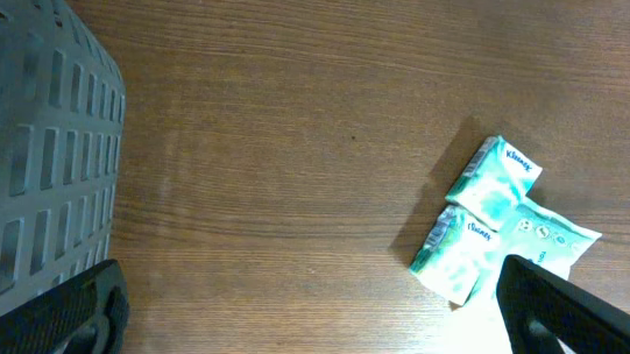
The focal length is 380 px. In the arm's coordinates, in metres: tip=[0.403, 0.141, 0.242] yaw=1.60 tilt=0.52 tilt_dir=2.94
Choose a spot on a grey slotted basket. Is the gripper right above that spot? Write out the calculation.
Grey slotted basket: at (32, 86)
Where the gripper would land: (276, 195)
Offset right in the picture ≈ -0.104 m
Offset up in the picture ≈ 0.058 m
Picture right, in the arm's axes = (cos(yaw), sin(yaw)) = (cos(1.60), sin(1.60)) = (-0.029, 1.000)
Picture up, in the arm's axes = (-sin(yaw), cos(yaw)) = (-1.000, -0.029)
Move = offset right × picture right + offset up × picture up = -0.104 × (-0.029, 1.000) + 0.058 × (-1.000, -0.029) = (-0.055, -0.106) m
New position = tip + move = (0.403, 0.141) + (-0.055, -0.106) = (0.348, 0.035) m
Distance to move = √((-0.055)² + (-0.106)²) = 0.119 m
Lined up (within 0.02 m)? 0.119 ≥ 0.02, so no
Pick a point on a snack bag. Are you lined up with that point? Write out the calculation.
Snack bag: at (501, 174)
Where the gripper would land: (276, 195)
Offset right in the picture ≈ 0.203 m
Offset up in the picture ≈ 0.021 m
Picture right, in the arm's axes = (cos(yaw), sin(yaw)) = (cos(1.60), sin(1.60)) = (-0.029, 1.000)
Picture up, in the arm's axes = (-sin(yaw), cos(yaw)) = (-1.000, -0.029)
Move = offset right × picture right + offset up × picture up = 0.203 × (-0.029, 1.000) + 0.021 × (-1.000, -0.029) = (-0.027, 0.202) m
New position = tip + move = (0.403, 0.141) + (-0.027, 0.202) = (0.376, 0.343) m
Distance to move = √((-0.027)² + 0.202²) = 0.204 m
Lined up (within 0.02 m)? 0.204 ≥ 0.02, so no
